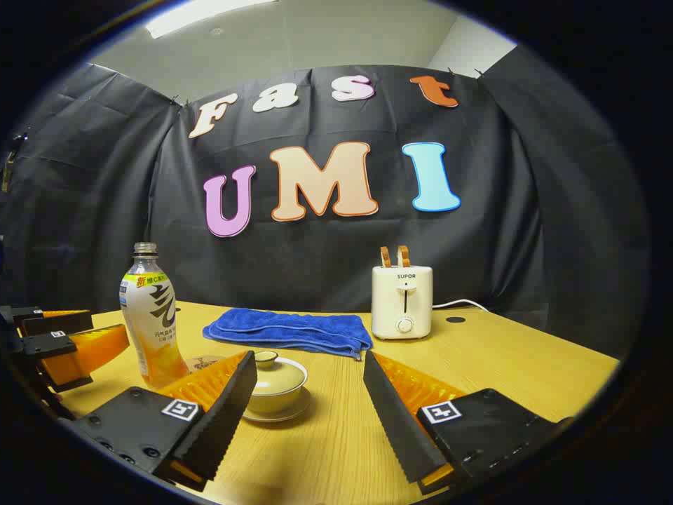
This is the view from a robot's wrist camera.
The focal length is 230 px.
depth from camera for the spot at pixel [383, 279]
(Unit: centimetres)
Depth: 43.5cm.

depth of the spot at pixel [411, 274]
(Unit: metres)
Somewhere near 0.416m.

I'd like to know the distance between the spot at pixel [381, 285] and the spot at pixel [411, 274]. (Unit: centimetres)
Approximately 6.5cm.

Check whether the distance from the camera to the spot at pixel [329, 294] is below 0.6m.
No.

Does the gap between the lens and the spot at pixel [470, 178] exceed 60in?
No.

